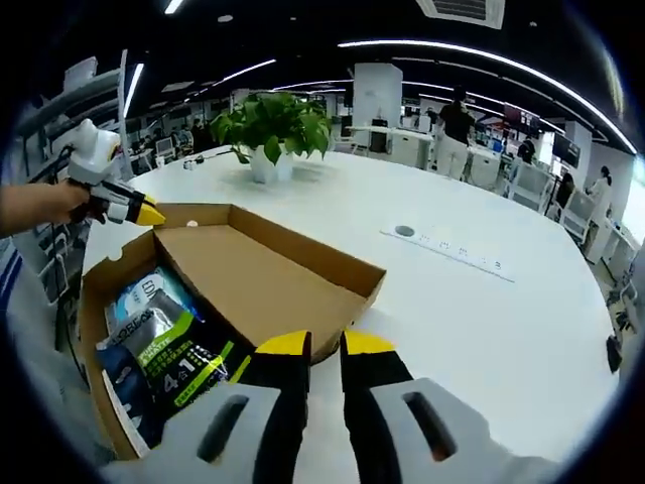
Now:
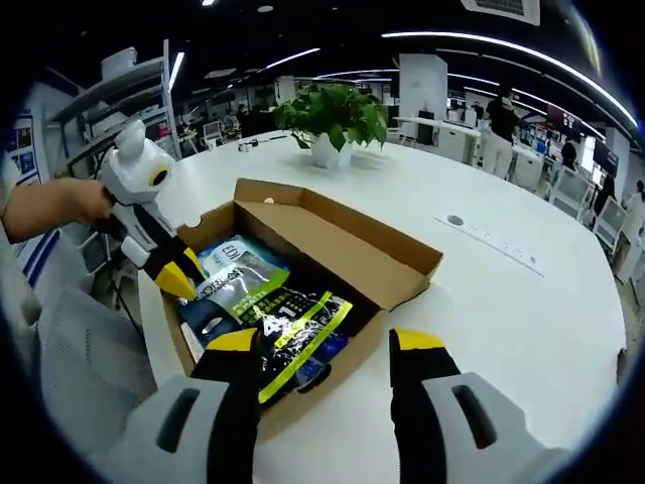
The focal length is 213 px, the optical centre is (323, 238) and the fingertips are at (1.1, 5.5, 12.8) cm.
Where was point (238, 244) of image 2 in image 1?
[157, 278]
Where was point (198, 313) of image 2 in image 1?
[112, 360]
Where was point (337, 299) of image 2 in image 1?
[238, 352]
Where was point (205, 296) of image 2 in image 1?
[120, 341]
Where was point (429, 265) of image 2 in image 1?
[370, 285]
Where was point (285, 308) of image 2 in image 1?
[185, 361]
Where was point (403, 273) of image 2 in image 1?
[339, 298]
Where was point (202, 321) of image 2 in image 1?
[115, 369]
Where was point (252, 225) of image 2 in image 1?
[168, 257]
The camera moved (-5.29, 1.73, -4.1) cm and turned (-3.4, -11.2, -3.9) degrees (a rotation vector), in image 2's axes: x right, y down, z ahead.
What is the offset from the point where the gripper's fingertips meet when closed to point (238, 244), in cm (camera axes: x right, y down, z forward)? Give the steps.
Same point in image 1: (157, 278)
Lens distortion: too large to triangulate
Depth by eye ~ 30.1 cm
Right of the camera ~ -12.8 cm
Down from the camera ~ 0.9 cm
Offset = (right, down, depth) - fingertips = (-12.8, 0.9, 30.1) - (1.1, 5.5, 12.8) = (-13.9, -4.6, 17.3) cm
Between the fingers? no
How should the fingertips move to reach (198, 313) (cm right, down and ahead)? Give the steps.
Same point in image 1: (112, 360)
Lens distortion: too large to triangulate
Depth by eye ~ 17.9 cm
Right of the camera ~ -12.8 cm
Down from the camera ~ 7.6 cm
Offset = (right, down, depth) - fingertips = (-12.8, 7.6, 17.9) - (1.1, 5.5, 12.8) = (-13.9, 2.1, 5.1) cm
Between the fingers? no
